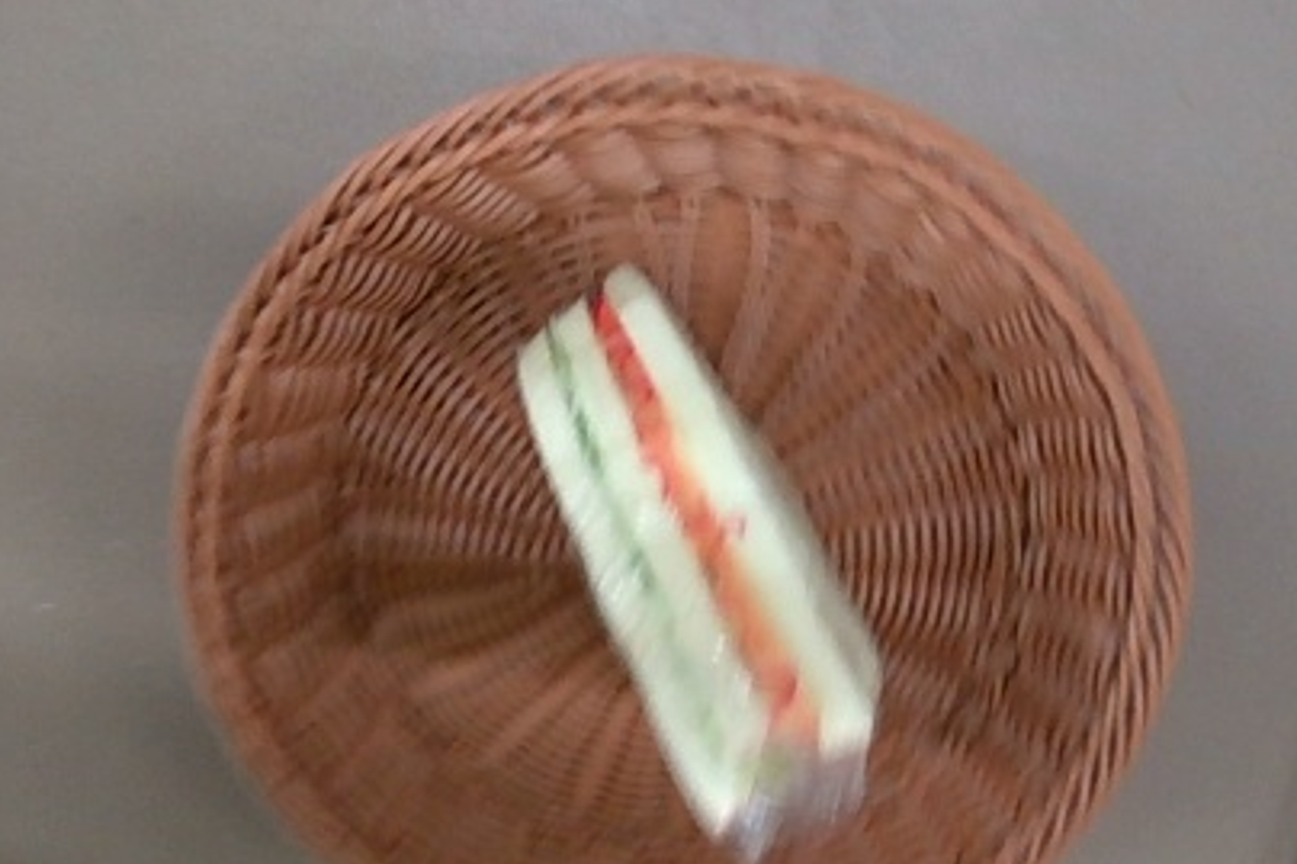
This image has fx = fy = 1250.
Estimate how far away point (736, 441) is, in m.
0.323
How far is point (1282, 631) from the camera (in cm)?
41.7
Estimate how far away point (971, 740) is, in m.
0.408
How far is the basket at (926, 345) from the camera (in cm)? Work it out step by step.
True size ~ 28.7 cm
Edges: (205, 369), (1161, 688)
Size in pixels = sqrt((1161 - 205)**2 + (688 - 369)**2) = 1008 px
Depth = focal length * true size / size in pixels = 1250 * 28.7 / 1008 = 35.6 cm
